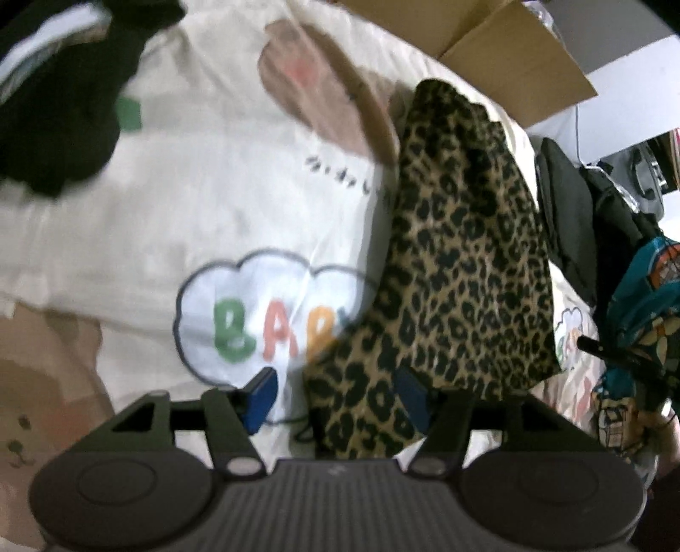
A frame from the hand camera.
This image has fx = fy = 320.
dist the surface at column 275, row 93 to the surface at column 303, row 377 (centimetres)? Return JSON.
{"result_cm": 25.2}
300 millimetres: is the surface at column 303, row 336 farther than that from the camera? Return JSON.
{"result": false}
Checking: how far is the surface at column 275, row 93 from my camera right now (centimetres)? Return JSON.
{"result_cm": 24.3}
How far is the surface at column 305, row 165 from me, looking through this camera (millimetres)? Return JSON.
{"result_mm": 247}
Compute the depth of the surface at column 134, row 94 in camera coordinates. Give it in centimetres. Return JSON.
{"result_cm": 17.8}
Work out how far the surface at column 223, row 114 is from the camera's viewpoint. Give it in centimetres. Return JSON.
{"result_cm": 21.7}
